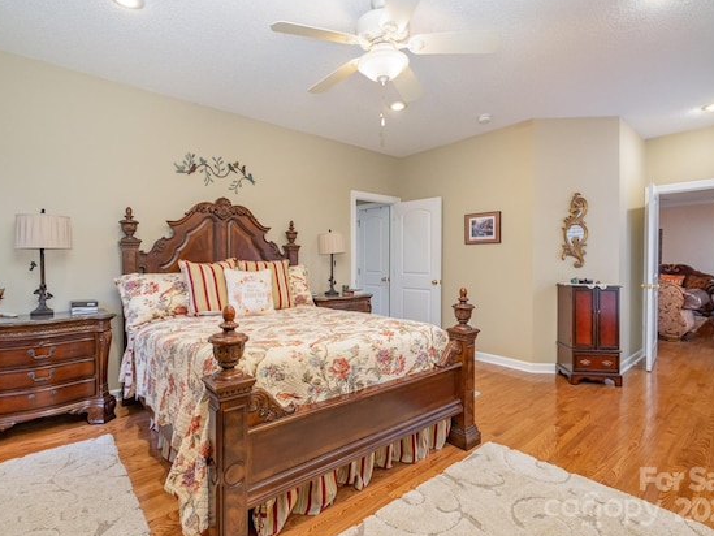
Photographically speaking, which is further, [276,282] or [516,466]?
[276,282]

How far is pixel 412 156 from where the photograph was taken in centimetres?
531

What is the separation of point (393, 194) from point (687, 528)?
14.7 ft

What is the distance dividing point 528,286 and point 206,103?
148 inches

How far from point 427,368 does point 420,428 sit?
1.11 feet

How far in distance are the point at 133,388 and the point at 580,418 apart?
3.38 m

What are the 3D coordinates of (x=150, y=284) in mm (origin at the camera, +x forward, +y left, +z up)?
(2937, 1612, -127)

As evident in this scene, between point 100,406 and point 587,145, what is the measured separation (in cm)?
499

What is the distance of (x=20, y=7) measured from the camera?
2232mm

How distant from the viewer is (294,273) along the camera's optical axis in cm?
382

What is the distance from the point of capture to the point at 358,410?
6.26ft

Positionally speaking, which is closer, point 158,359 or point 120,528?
point 120,528

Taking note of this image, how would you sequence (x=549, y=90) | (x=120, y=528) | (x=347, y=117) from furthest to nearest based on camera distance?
1. (x=347, y=117)
2. (x=549, y=90)
3. (x=120, y=528)

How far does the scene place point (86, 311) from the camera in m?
2.78

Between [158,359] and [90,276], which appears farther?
[90,276]

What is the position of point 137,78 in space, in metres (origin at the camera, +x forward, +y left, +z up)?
(3.09, 1.81, 1.56)

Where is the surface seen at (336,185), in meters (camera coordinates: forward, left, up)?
(4.73, 0.26, 1.04)

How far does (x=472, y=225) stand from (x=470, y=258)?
40 centimetres

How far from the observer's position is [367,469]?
6.61 feet

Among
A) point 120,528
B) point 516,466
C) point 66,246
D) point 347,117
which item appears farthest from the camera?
point 347,117

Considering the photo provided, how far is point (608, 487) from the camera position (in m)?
1.96

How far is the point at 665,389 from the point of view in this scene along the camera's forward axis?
3.44 meters

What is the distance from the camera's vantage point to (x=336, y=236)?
432cm
